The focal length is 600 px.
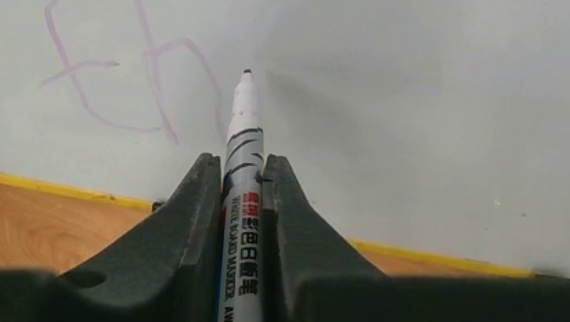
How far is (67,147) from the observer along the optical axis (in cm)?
25.1

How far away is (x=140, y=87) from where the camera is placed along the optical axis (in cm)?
22.3

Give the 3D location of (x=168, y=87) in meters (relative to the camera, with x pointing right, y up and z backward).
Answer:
(-0.044, 0.028, -0.220)

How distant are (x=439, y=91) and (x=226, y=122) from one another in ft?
0.26

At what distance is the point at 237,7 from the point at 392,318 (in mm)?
170

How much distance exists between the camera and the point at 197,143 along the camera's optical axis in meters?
0.23

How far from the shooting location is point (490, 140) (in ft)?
0.67

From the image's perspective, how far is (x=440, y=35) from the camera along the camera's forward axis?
0.18 metres

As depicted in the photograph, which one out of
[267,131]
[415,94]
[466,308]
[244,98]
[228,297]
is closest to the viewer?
[466,308]

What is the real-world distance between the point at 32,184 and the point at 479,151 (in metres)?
0.19

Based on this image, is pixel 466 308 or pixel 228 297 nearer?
pixel 466 308

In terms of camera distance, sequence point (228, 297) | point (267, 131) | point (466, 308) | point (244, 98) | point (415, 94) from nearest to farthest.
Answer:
point (466, 308), point (228, 297), point (244, 98), point (415, 94), point (267, 131)

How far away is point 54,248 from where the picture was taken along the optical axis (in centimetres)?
29.9

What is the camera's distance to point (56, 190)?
0.27 metres

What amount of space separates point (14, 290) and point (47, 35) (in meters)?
0.20

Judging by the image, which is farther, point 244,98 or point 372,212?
point 372,212

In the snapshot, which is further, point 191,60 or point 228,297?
point 191,60

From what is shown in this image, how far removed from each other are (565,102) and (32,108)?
0.20m

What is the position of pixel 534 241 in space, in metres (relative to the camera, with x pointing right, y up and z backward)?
(0.095, -0.030, -0.233)

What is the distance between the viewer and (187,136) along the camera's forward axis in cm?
23.4

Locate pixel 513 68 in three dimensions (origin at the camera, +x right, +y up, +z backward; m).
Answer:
(0.071, 0.029, -0.184)

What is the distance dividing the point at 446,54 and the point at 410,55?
0.037ft

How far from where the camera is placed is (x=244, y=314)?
3.77 inches
